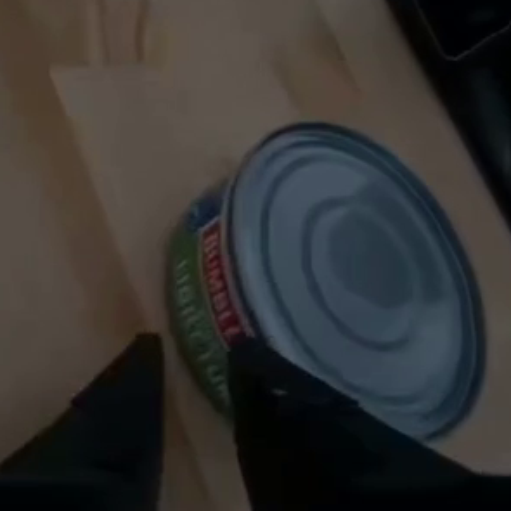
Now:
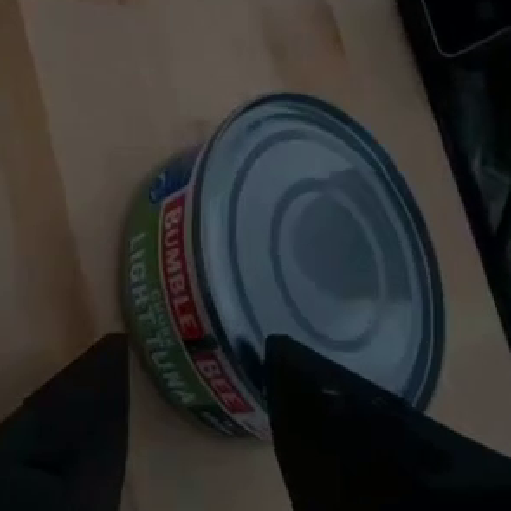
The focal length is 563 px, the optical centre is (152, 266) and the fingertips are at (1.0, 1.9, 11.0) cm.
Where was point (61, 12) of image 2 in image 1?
[91, 82]
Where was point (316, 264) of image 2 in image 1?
[348, 273]
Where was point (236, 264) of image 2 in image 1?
[272, 279]
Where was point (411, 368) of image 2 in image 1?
[456, 362]
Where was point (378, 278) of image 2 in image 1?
[411, 280]
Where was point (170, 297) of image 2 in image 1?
[215, 314]
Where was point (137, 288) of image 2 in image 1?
[186, 309]
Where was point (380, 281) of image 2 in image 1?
[413, 283]
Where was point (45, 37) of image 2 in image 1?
[80, 104]
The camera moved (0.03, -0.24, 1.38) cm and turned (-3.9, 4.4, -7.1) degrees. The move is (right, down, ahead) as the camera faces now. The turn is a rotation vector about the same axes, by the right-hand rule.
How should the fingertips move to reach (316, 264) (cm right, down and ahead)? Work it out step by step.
In image 1: (348, 273)
Lens distortion: small
Corrected for the turn = (348, 273) rotated by (3.9, -4.4, 7.1) degrees = (301, 256)
Disparity in x = 301 - 316 = -15 px
Pixels from centre = 301 - 152 = 149 px
Depth = (focal length * move right - pixels from centre * move ahead) / disparity = (563 * 0.03 - 149 * 1.38) / (-15) = (16.89 - 205.62) / (-15) = -188.73 / (-15) = 12.6 cm
Right of the camera = (x - centre x) * depth / focal length = (316 - 152) * 12.6 / 563 = 3.7 cm
Down from the camera = (y - centre y) * depth / focal length = (264 - 266) * 12.6 / 563 = 0.0 cm
Offset = (right, down, depth) - fingertips = (3.7, 0.0, 12.6) - (1.0, 1.9, 11.0) = (2.7, -1.9, 1.6) cm
Between the fingers? no
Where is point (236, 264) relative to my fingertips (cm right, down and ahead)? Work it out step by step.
In image 1: (272, 279)
Lens distortion: small
Corrected for the turn = (272, 279) rotated by (3.9, -4.4, 7.1) degrees = (227, 253)
Disparity in y = 253 - 264 = -11 px
Pixels from centre = 253 - 266 = -13 px
Depth = (focal length * move down - pixels from centre * move ahead) / disparity = (563 * (-0.24) - (-13) * 1.38) / (-11) = (-135.12 - (-17.94)) / (-11) = -117.18 / (-11) = 10.7 cm
Right of the camera = (x - centre x) * depth / focal length = (236 - 152) * 10.7 / 563 = 1.6 cm
Down from the camera = (y - centre y) * depth / focal length = (264 - 266) * 10.7 / 563 = 0.0 cm
Offset = (right, down, depth) - fingertips = (1.6, 0.0, 10.7) - (1.0, 1.9, 11.0) = (0.6, -1.9, -0.3) cm
Between the fingers? no
